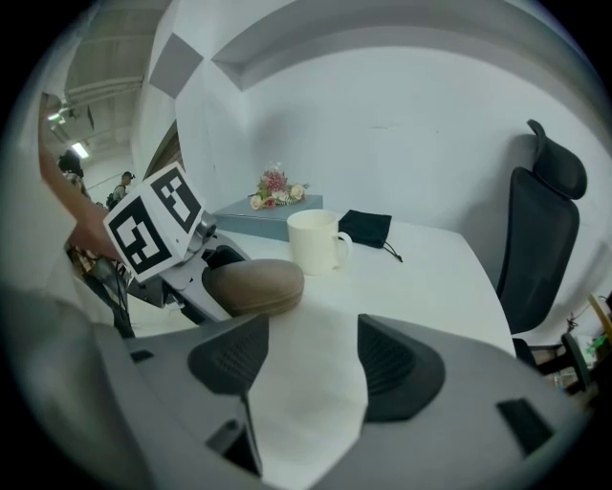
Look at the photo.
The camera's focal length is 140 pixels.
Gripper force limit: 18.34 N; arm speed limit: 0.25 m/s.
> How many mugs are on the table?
There is one mug on the table.
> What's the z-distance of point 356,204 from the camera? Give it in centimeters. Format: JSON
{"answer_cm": 50}
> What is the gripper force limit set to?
The gripper force limit is 18.34 N.
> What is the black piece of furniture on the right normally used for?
Sitting on
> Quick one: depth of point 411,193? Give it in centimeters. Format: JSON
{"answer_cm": 41}
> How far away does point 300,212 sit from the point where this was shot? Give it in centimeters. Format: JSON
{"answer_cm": 26}
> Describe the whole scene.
A gripper with dark finger pads reaches over a white table holding a pale mug, a small black drawstring pouch and a flat grey-blue box with flowers on it. A second device with a black-and-white marker cube is on the left, near someone's arm. A black office chair stands on the right against a white wall.
